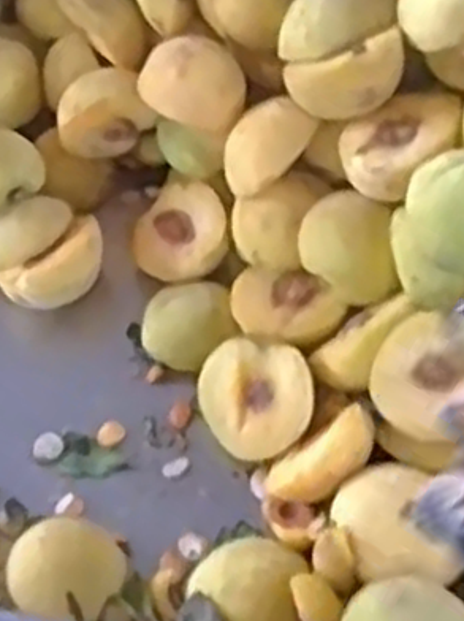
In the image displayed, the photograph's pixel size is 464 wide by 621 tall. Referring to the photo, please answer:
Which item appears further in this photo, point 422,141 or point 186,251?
point 186,251

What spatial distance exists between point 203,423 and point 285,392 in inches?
2.18

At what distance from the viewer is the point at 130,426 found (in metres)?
0.56

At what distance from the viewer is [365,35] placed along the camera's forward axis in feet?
1.81

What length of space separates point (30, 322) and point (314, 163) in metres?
0.19

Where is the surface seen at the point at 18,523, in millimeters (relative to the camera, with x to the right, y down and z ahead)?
(-107, 106, 531)

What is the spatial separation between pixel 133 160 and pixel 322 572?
0.29 meters

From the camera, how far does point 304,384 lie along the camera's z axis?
1.757 feet

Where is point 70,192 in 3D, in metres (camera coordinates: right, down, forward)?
(-0.099, -0.072, 0.647)

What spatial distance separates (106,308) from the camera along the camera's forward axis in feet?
2.04

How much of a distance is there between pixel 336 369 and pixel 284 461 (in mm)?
54

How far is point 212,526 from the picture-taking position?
53.3 centimetres

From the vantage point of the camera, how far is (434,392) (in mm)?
518

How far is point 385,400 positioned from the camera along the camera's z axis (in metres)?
0.52

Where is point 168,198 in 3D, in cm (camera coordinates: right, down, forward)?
(-3.7, -6.5, 61.6)

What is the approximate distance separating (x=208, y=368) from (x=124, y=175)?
6.51 inches

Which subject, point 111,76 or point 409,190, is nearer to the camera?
point 409,190

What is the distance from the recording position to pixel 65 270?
583 mm

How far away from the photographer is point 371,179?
543 mm

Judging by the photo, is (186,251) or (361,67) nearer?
(361,67)

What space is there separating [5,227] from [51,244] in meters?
0.03
